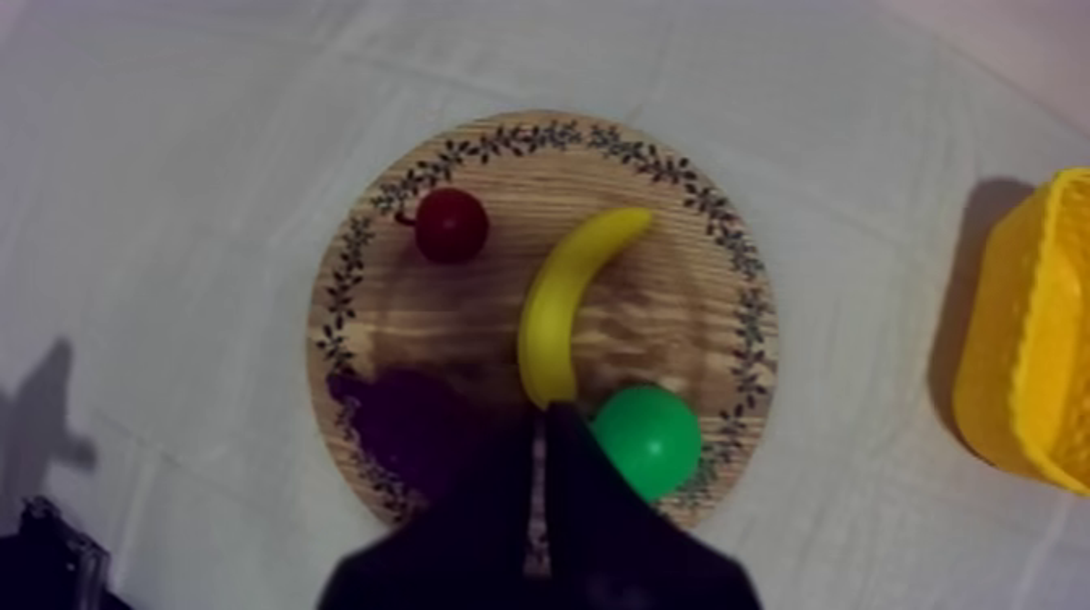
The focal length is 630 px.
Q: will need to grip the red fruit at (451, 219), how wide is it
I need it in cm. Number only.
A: 4.6
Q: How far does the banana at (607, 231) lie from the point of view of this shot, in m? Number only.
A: 0.379
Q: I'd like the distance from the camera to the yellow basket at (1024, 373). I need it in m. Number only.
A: 0.295
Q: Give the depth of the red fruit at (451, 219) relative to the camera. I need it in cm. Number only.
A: 37.1
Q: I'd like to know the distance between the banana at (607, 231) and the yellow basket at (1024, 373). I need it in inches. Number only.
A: 10.6
